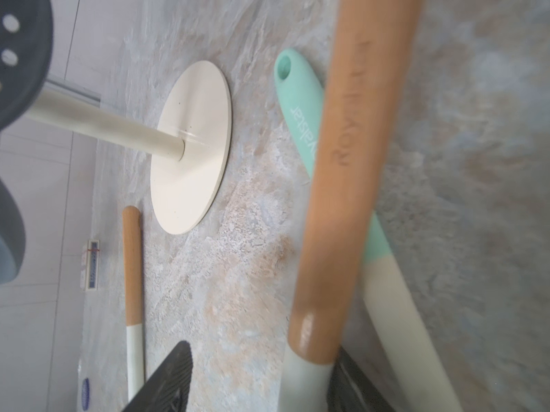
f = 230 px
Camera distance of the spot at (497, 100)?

7.6 cm

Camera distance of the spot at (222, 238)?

15.9 cm

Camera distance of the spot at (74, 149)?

56.2 cm

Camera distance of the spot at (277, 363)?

11.6 cm

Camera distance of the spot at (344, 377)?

7.2 cm

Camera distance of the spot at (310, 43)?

12.6 cm

